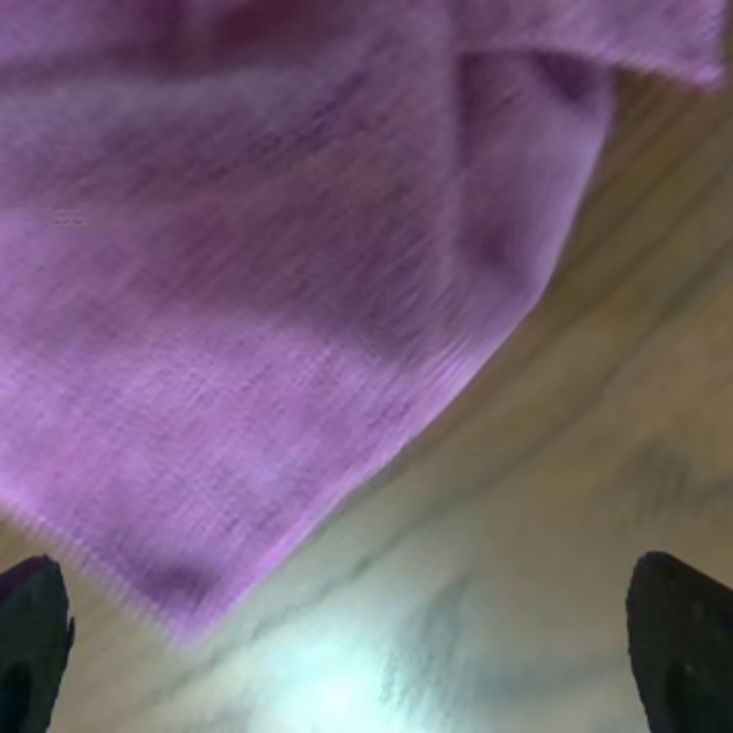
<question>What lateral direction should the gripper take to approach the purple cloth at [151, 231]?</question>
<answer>left</answer>
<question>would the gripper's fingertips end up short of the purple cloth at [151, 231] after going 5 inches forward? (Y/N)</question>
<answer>N</answer>
